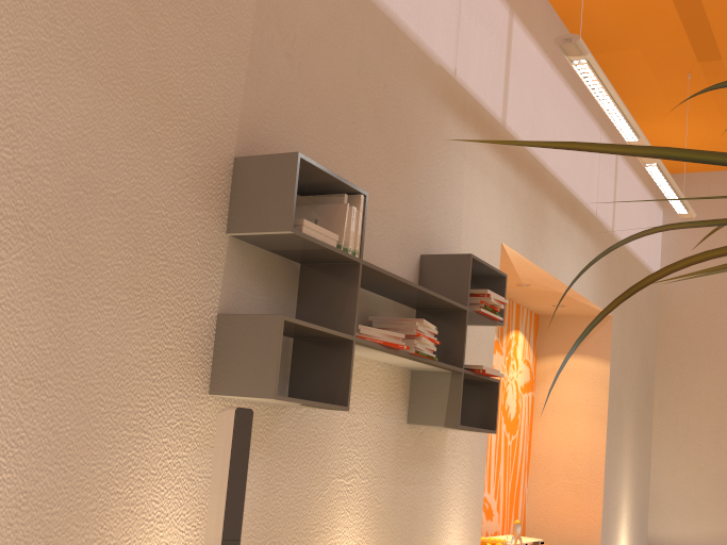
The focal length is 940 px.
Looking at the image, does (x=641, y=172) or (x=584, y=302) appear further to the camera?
(x=641, y=172)

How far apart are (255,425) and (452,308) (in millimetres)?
1328

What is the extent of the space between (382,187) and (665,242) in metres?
6.02

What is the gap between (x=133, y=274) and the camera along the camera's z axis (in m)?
2.69

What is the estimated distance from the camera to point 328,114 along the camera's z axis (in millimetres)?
3687

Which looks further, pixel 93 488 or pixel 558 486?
pixel 558 486

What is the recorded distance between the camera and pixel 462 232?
490 centimetres

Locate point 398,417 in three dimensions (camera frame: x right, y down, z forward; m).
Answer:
(0.16, 0.65, 4.22)

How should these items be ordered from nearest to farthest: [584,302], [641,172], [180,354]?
[180,354], [584,302], [641,172]

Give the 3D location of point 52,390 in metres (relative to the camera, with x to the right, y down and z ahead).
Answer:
(-0.81, 0.31, 2.40)

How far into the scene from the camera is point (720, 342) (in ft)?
29.5

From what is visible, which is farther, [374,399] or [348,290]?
[374,399]

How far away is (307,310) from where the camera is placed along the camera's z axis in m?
3.44

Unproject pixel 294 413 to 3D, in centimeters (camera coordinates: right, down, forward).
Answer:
(-25, 52, 345)

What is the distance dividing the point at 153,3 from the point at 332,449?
1.81 meters

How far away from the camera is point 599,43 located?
674 centimetres

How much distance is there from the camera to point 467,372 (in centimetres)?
427

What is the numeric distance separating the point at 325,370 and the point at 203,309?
1.90 ft

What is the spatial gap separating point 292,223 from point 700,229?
23.6 ft

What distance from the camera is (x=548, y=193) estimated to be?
20.3ft

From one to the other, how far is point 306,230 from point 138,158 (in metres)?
0.61

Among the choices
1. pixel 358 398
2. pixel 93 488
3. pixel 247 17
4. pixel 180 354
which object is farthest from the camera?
pixel 358 398

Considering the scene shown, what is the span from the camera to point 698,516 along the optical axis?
875 centimetres
